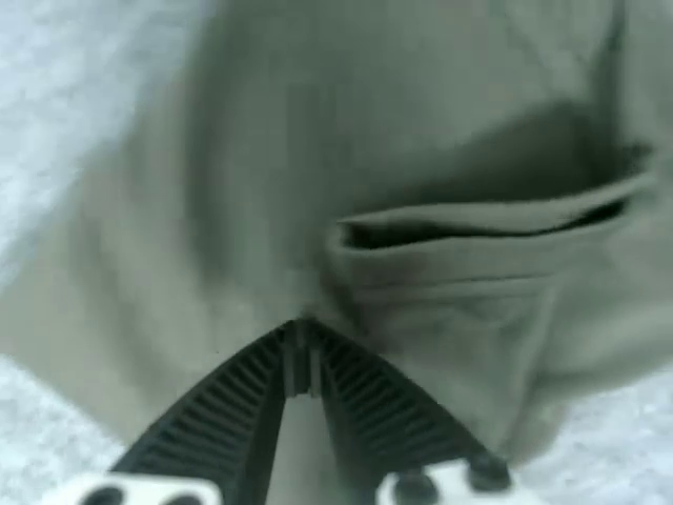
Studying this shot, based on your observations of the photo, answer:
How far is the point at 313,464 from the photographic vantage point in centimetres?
14.7

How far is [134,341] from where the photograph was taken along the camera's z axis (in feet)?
0.464

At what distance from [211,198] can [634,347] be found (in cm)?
12.4

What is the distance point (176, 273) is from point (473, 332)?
0.086m

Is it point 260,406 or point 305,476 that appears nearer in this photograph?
point 260,406

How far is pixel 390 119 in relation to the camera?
12.1cm

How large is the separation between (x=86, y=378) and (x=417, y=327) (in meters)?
0.099

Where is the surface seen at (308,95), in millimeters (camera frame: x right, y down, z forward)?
(-5, -38, 119)

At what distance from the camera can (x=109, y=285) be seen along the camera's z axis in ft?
0.443

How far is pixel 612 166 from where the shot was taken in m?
0.118

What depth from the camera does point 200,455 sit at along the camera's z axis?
0.086 m

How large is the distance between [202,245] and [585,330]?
0.358 ft

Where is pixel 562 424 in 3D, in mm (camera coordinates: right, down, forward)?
(71, 53, 146)

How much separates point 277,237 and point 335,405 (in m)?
0.049

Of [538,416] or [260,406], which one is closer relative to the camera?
[260,406]

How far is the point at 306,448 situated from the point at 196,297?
5.6cm

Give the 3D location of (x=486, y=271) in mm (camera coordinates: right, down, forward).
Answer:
(43, 6, 129)

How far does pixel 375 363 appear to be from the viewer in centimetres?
11.4

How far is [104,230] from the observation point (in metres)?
0.129

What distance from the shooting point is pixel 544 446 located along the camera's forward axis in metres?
0.147
